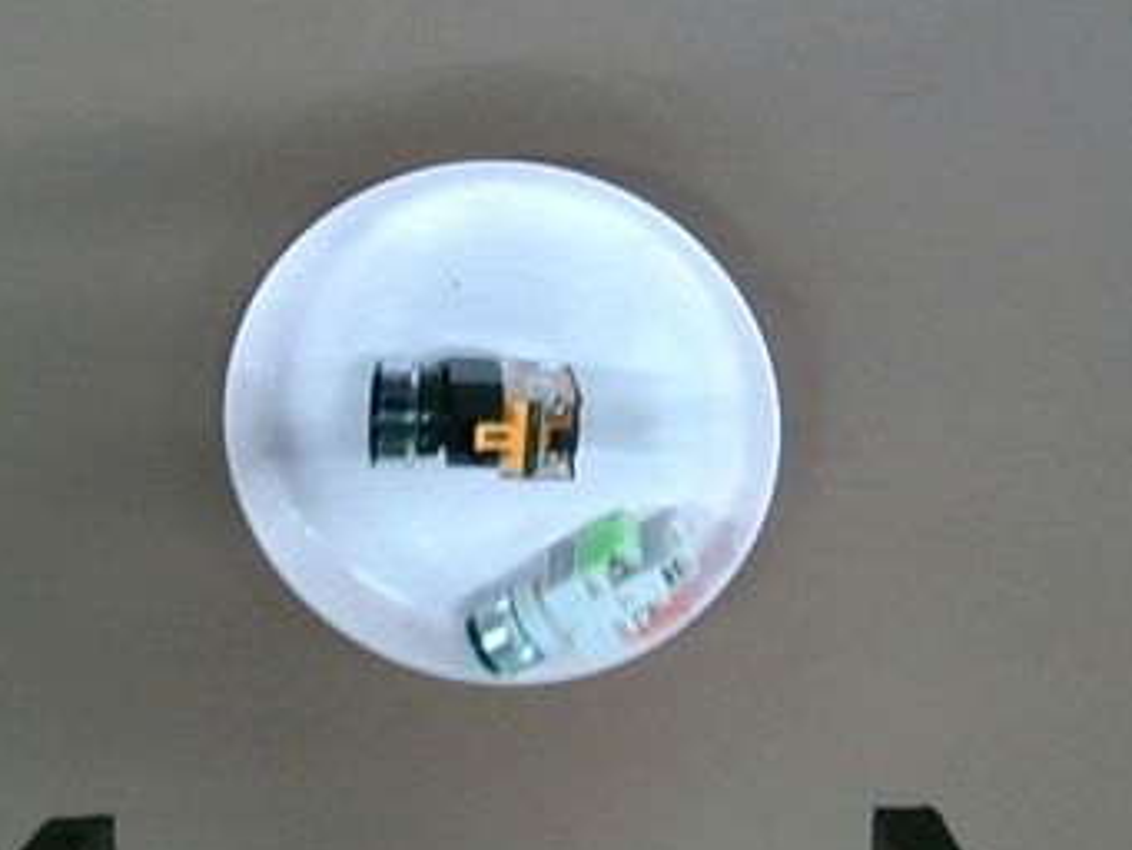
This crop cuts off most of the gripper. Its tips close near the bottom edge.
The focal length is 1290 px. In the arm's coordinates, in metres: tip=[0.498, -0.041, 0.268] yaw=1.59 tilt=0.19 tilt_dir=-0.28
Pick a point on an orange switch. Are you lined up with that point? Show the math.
Orange switch: pixel (479, 420)
Where the gripper would land: (583, 301)
Offset right in the picture: about -0.032 m
Offset up in the picture: about -0.029 m
Picture right, in the arm's axes = (cos(yaw), sin(yaw)) = (cos(1.59), sin(1.59)) = (-0.019, 1.000)
Picture up, in the arm's axes = (-sin(yaw), cos(yaw)) = (-1.000, -0.019)
Move = offset right * picture right + offset up * picture up = -0.032 * (-0.019, 1.000) + (-0.029) * (-1.000, -0.019) = (0.030, -0.031) m
New position = tip + move = (0.498, -0.041) + (0.030, -0.031) = (0.528, -0.072) m
Distance to move = sqrt(0.030^2 + (-0.031)^2) = 0.043 m
Lined up (within 0.02 m)? 0.043 >= 0.02, so no
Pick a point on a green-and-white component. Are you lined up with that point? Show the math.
Green-and-white component: pixel (589, 586)
Where the gripper would land: (583, 301)
Offset right in the picture: about 0.002 m
Offset up in the picture: about -0.088 m
Picture right, in the arm's axes = (cos(yaw), sin(yaw)) = (cos(1.59), sin(1.59)) = (-0.019, 1.000)
Picture up, in the arm's axes = (-sin(yaw), cos(yaw)) = (-1.000, -0.019)
Move = offset right * picture right + offset up * picture up = 0.002 * (-0.019, 1.000) + (-0.088) * (-1.000, -0.019) = (0.088, 0.004) m
New position = tip + move = (0.498, -0.041) + (0.088, 0.004) = (0.586, -0.037) m
Distance to move = sqrt(0.088^2 + 0.004^2) = 0.088 m
Lined up (within 0.02 m)? 0.088 >= 0.02, so no
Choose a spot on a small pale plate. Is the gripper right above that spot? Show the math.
Small pale plate: pixel (307, 509)
Where the gripper would land: (583, 301)
Offset right in the picture: about -0.096 m
Offset up in the picture: about -0.073 m
Picture right, in the arm's axes = (cos(yaw), sin(yaw)) = (cos(1.59), sin(1.59)) = (-0.019, 1.000)
Picture up, in the arm's axes = (-sin(yaw), cos(yaw)) = (-1.000, -0.019)
Move = offset right * picture right + offset up * picture up = -0.096 * (-0.019, 1.000) + (-0.073) * (-1.000, -0.019) = (0.075, -0.095) m
New position = tip + move = (0.498, -0.041) + (0.075, -0.095) = (0.573, -0.136) m
Distance to move = sqrt(0.075^2 + (-0.095)^2) = 0.121 m
Lined up (within 0.02 m)? 0.121 >= 0.02, so no
